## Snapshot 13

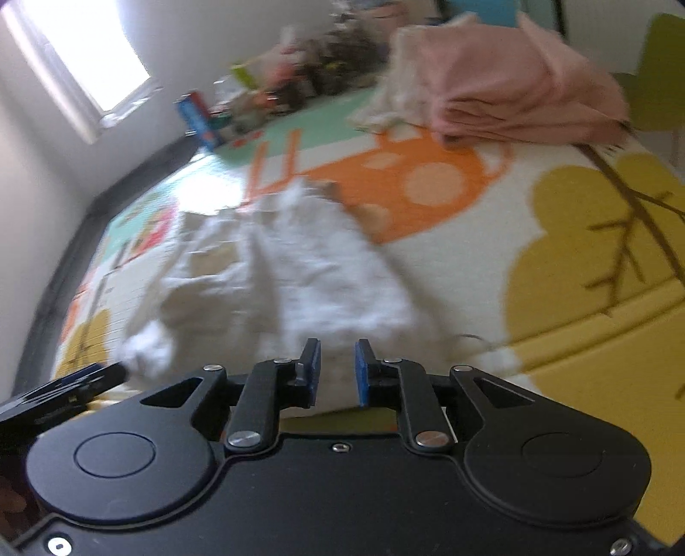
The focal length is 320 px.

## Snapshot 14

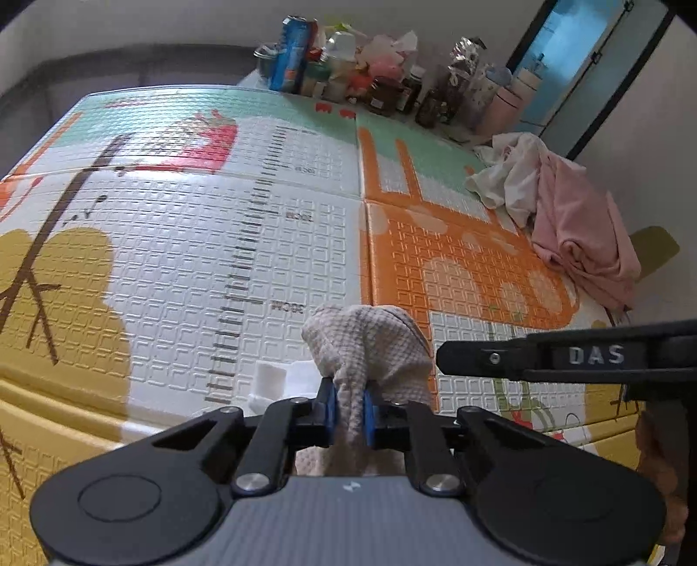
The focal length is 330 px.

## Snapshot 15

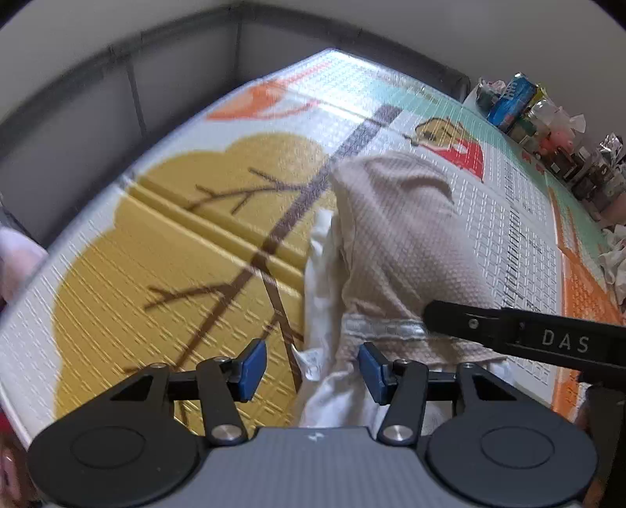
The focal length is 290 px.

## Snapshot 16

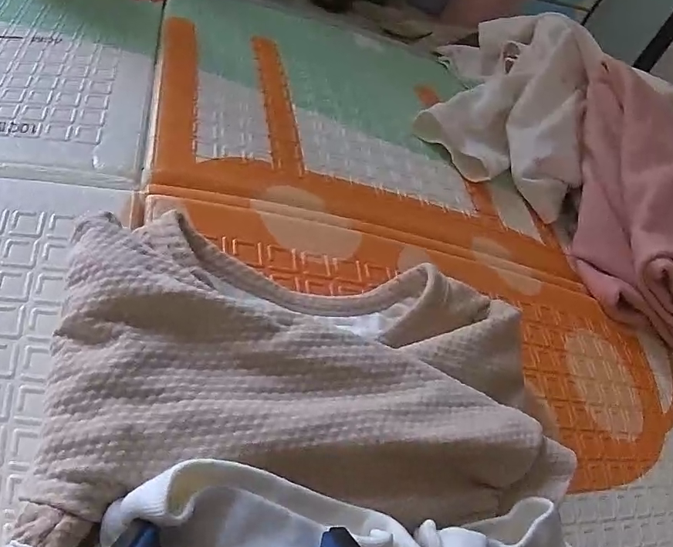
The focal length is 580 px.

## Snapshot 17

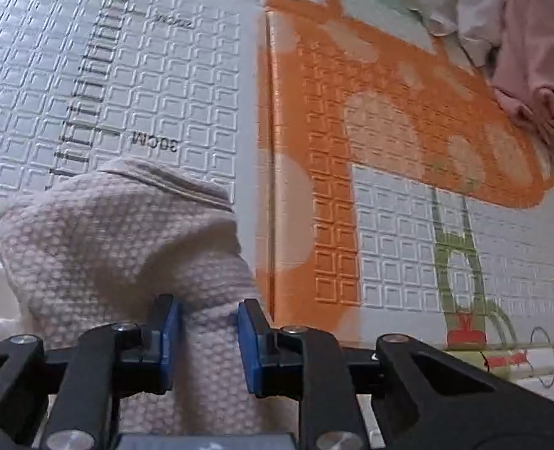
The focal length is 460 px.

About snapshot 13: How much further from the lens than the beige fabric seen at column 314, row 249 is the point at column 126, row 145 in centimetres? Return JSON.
{"answer_cm": 105.9}

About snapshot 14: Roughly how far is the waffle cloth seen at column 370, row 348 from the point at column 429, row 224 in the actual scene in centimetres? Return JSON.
{"answer_cm": 27.9}

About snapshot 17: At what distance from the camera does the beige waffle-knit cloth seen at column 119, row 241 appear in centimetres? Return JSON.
{"answer_cm": 14.4}

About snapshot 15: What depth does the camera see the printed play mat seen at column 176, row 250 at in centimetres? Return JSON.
{"answer_cm": 24.8}

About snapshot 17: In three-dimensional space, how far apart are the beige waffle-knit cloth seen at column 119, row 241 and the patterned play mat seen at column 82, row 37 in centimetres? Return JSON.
{"answer_cm": 19.6}

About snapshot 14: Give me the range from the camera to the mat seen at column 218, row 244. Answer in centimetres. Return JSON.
{"answer_cm": 28.2}

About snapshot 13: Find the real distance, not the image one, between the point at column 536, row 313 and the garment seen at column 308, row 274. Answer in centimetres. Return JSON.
{"answer_cm": 18.0}

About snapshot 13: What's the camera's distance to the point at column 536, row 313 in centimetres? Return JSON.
{"answer_cm": 20.8}

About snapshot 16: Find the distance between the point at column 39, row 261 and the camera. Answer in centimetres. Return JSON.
{"answer_cm": 21.5}

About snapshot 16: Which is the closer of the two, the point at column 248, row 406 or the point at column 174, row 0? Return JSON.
{"answer": "point at column 248, row 406"}

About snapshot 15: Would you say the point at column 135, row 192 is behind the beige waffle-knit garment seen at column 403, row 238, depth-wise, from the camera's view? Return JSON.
{"answer": true}

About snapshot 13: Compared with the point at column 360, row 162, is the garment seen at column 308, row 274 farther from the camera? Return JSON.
{"answer": false}

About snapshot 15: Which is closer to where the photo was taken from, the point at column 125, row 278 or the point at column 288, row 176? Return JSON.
{"answer": "point at column 125, row 278"}

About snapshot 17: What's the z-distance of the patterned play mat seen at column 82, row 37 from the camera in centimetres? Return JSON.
{"answer_cm": 26.9}

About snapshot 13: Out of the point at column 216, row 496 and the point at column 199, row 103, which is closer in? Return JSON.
{"answer": "point at column 216, row 496"}

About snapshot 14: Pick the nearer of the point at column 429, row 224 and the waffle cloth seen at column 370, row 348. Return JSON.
{"answer": "waffle cloth seen at column 370, row 348"}

